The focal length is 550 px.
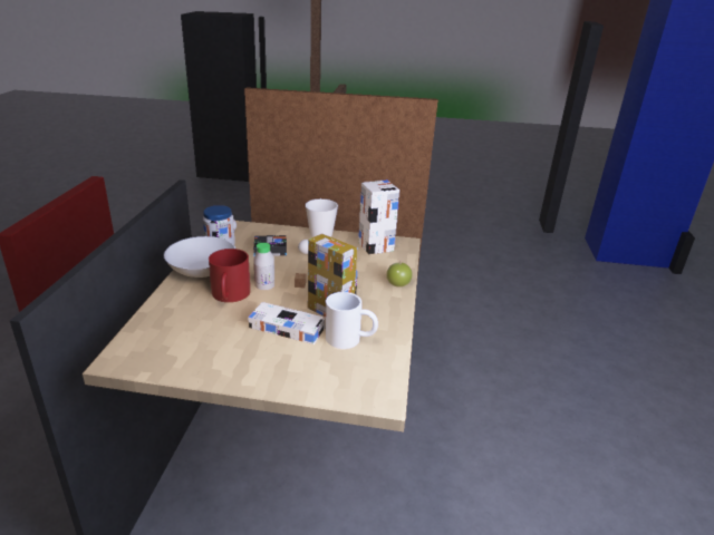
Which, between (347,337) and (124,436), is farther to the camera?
(124,436)

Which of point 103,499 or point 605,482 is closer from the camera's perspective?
point 103,499

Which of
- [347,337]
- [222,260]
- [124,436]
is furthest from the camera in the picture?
[124,436]

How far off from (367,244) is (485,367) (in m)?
0.984

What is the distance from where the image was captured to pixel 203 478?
1.668m

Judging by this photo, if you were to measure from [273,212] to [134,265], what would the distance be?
2.361 feet

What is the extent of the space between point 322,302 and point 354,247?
151 mm

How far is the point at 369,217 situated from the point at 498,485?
929 mm

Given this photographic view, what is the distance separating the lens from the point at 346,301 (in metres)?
1.150

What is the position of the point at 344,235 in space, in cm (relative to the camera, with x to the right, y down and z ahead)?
(-3.7, -9.1, 158.5)

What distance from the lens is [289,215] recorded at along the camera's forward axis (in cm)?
200.3

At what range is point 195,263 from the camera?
1.395 m

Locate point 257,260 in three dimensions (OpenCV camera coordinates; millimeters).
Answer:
(-231, -17, 1275)

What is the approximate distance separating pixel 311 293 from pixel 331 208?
0.425 m

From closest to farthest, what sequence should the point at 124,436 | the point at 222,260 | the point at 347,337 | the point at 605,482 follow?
1. the point at 347,337
2. the point at 222,260
3. the point at 124,436
4. the point at 605,482

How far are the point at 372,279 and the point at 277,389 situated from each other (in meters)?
0.454

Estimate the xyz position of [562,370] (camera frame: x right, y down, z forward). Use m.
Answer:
(0.805, 0.405, 2.222)

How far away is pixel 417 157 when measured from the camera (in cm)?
183.9

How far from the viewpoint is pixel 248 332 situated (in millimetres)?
1157

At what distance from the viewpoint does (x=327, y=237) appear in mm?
1175

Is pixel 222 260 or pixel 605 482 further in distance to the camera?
pixel 605 482

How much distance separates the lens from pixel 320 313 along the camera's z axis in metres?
1.225

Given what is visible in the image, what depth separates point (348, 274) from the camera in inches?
45.36
